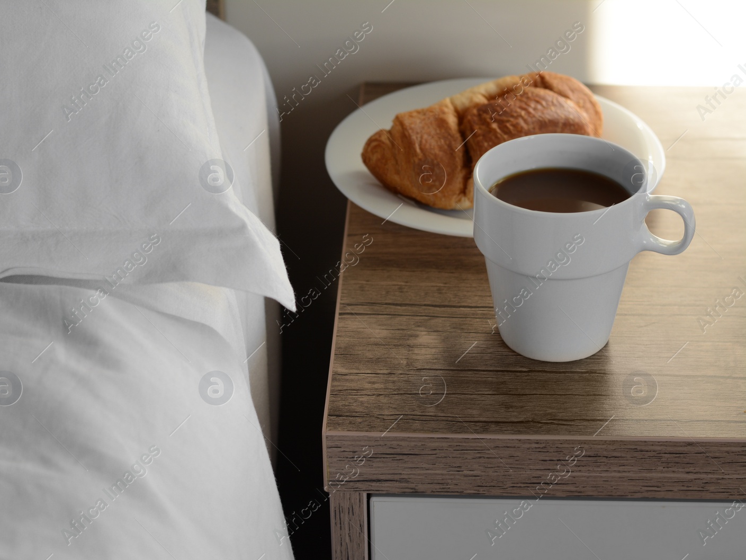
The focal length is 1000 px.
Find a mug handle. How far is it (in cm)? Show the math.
Pixel: (661, 241)
Endpoints: (664, 254), (673, 196)
Size in pixels = √((673 - 664)² + (254 - 196)²) = 59 px
Real size ≈ 2.7 cm
Depth = focal length · real size / size in pixels = 1000 · 2.7 / 59 = 45.8 cm
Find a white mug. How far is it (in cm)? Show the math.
Pixel: (564, 247)
Endpoints: (540, 360), (586, 135)
Size in pixels = √((586 - 540)² + (360 - 135)²) = 230 px
Real size ≈ 10.6 cm
Depth = focal length · real size / size in pixels = 1000 · 10.6 / 230 = 46.1 cm
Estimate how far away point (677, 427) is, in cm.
46.2
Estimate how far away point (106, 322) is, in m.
0.46
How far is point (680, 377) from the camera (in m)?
0.48
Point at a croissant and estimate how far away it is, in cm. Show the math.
Pixel: (473, 132)
Endpoints: (373, 173), (589, 90)
Size in pixels = √((589 - 373)² + (173 - 90)²) = 231 px
Real size ≈ 13.1 cm
Depth = focal length · real size / size in pixels = 1000 · 13.1 / 231 = 56.7 cm
